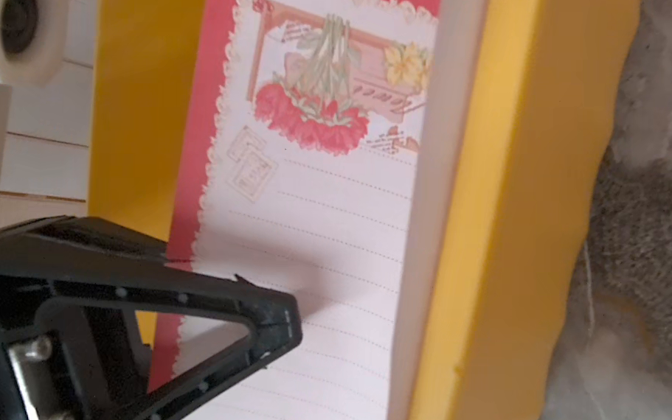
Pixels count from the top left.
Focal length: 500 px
Can you tell me whether the point at (621, 178) or the point at (224, 177) is closer to the camera? The point at (621, 178).
What depth would a depth sensor at the camera report for the point at (42, 365)? 12.6 centimetres.
At what distance from the camera does the point at (412, 96) appear? 15.1 centimetres.
I need the depth offset of the point at (104, 186) relative to the point at (649, 323), please. 15.4 centimetres.
Camera-to-point at (312, 412) range? 15.5 centimetres.
How much distance lies between the point at (104, 186) and the point at (412, 96), point to point? 17.9 centimetres.
